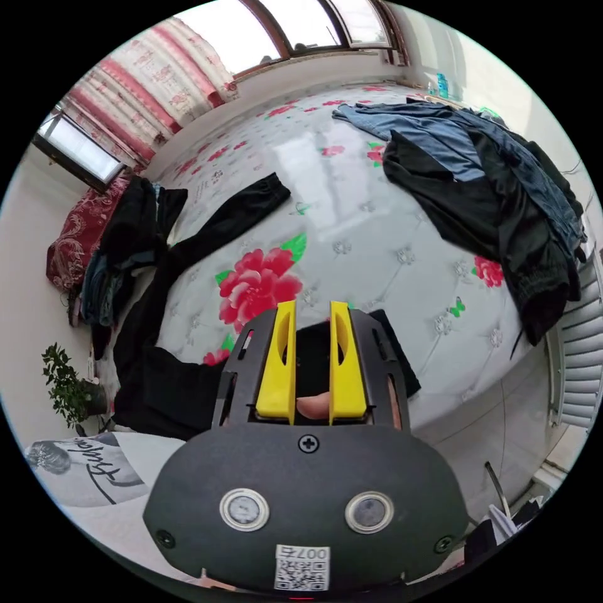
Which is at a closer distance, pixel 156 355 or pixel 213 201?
pixel 156 355

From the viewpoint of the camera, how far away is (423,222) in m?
0.284

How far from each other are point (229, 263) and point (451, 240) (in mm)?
497

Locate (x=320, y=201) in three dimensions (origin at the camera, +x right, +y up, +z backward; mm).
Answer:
(43, 249, -370)

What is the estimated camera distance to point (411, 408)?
0.216 metres

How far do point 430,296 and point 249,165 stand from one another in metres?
0.739

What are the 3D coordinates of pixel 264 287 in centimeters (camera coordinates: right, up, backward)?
(-7.8, 4.2, -35.2)

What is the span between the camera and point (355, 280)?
0.297 metres

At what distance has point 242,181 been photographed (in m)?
0.510

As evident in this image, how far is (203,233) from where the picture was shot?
431 mm

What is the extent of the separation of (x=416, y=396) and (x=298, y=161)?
2.221 ft

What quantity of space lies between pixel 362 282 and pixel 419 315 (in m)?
0.113

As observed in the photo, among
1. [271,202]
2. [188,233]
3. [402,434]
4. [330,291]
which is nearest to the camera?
[402,434]

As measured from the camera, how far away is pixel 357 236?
1.044 feet

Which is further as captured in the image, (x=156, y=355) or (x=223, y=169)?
(x=223, y=169)

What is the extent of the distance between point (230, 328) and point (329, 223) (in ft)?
0.995

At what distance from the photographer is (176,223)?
59.2 cm

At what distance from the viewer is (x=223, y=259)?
417 millimetres

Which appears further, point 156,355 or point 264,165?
point 264,165

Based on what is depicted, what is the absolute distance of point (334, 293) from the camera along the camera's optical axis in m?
0.301

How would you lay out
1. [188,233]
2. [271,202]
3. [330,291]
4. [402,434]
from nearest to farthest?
1. [402,434]
2. [330,291]
3. [271,202]
4. [188,233]

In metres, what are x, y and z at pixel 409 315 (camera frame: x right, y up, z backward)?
(0.173, -0.013, -0.255)

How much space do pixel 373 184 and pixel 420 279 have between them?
263mm
